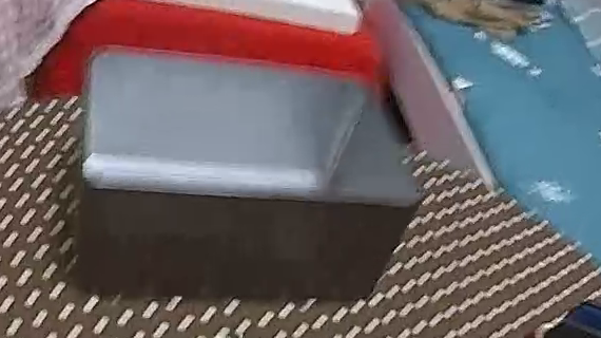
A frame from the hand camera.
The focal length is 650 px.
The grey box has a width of 5.5 in.
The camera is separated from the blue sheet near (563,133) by 44.7 in.
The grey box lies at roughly 9.9 in from the camera.
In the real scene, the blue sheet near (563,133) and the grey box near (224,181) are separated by 42.9 in, point to point.
